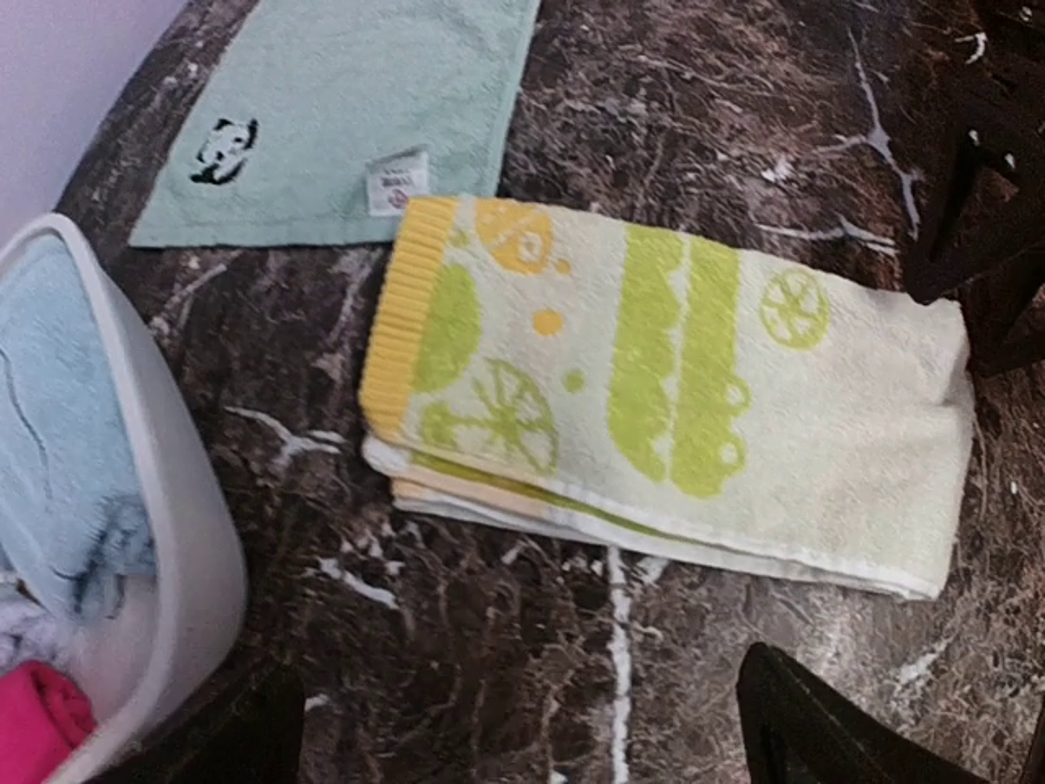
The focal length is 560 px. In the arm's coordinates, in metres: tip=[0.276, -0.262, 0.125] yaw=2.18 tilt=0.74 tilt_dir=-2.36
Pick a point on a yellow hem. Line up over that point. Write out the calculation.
Yellow hem: pixel (397, 334)
Going straight down, the gripper lands at: (566, 627)
Offset right in the image ≈ -0.058 m
Offset up in the image ≈ 0.109 m
Image right, in the arm's axes = (cos(yaw), sin(yaw)) = (cos(2.18), sin(2.18)) = (-0.572, 0.820)
Image up, in the arm's axes = (-sin(yaw), cos(yaw)) = (-0.820, -0.572)
Move = offset right * image right + offset up * image up = -0.058 * (-0.572, 0.820) + 0.109 * (-0.820, -0.572) = (-0.056, -0.110) m
New position = tip + move = (0.276, -0.262) + (-0.056, -0.110) = (0.220, -0.372) m
Length of the move = sqrt((-0.056)^2 + (-0.110)^2) = 0.123 m
Lined up already (within 0.02 m)? 0.123 >= 0.02, so no
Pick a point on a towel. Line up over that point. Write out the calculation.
Towel: pixel (582, 376)
Going straight down, the gripper lands at: (566, 627)
Offset right in the image ≈ 0.010 m
Offset up in the image ≈ 0.089 m
Image right, in the arm's axes = (cos(yaw), sin(yaw)) = (cos(2.18), sin(2.18)) = (-0.572, 0.820)
Image up, in the arm's axes = (-sin(yaw), cos(yaw)) = (-0.820, -0.572)
Move = offset right * image right + offset up * image up = 0.010 * (-0.572, 0.820) + 0.089 * (-0.820, -0.572) = (-0.079, -0.043) m
New position = tip + move = (0.276, -0.262) + (-0.079, -0.043) = (0.197, -0.305) m
Length of the move = sqrt((-0.079)^2 + (-0.043)^2) = 0.090 m
Lined up already (within 0.02 m)? 0.090 >= 0.02, so no
